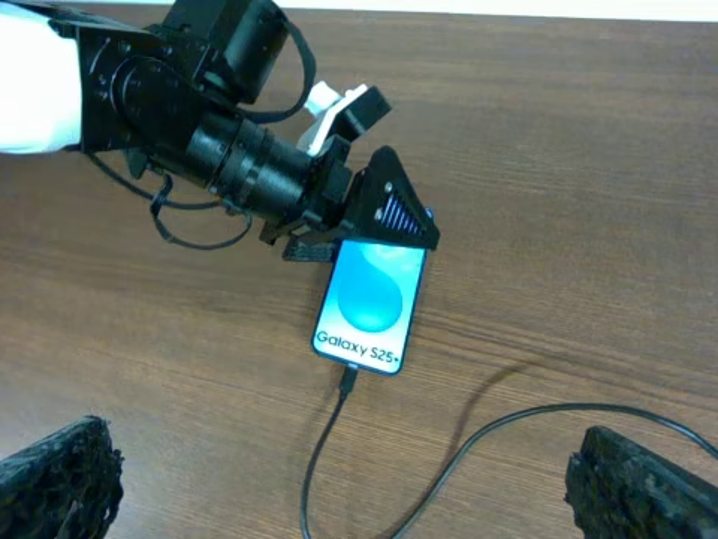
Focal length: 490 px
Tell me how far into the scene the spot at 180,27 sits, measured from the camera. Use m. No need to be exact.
0.28 m.
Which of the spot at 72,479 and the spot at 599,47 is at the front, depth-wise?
The spot at 72,479.
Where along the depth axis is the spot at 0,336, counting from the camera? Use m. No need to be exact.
0.46 m.
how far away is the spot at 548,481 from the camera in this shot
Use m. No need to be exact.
0.35 m.
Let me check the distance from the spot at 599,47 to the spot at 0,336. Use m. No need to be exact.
0.69 m.
